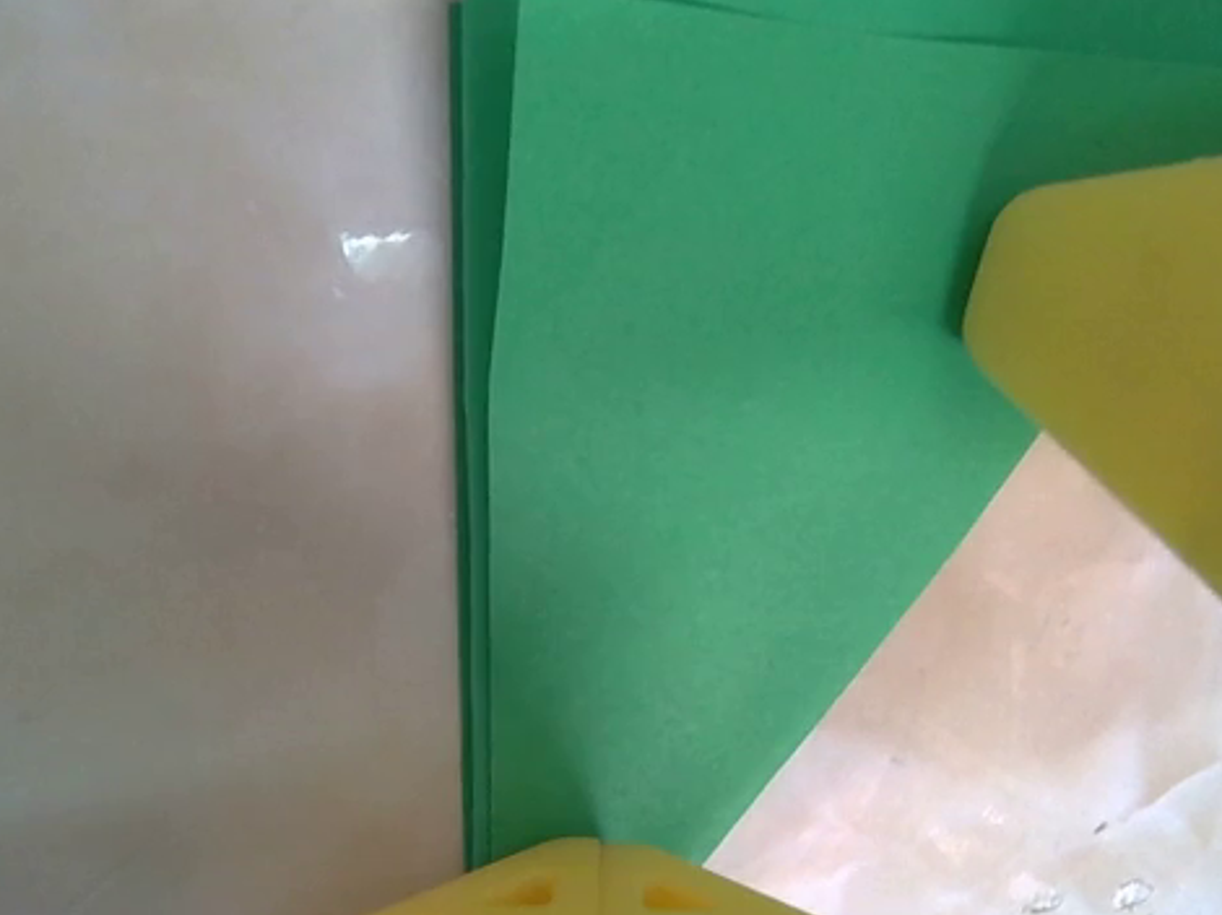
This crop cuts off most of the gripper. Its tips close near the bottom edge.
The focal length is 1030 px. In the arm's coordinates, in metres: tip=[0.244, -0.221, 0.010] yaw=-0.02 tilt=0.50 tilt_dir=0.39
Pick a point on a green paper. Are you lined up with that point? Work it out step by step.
Green paper: pixel (750, 435)
Spot straight below the gripper: (593, 885)
Gap right in the image ~ 0.014 m
Gap up in the image ~ 0.041 m
Image right, in the arm's axes = (cos(yaw), sin(yaw)) = (cos(-0.02), sin(-0.02)) = (1.000, -0.020)
Image up, in the arm's axes = (-sin(yaw), cos(yaw)) = (0.020, 1.000)
Move = gap right * image right + gap up * image up = 0.014 * (1.000, -0.020) + 0.041 * (0.020, 1.000) = (0.015, 0.041) m
Target = tip + move = (0.244, -0.221) + (0.015, 0.041) = (0.259, -0.180) m
Distance to move = sqrt(0.015**2 + 0.041**2) = 0.044 m
Lined up (within 0.02 m)? 0.044 >= 0.02, so no
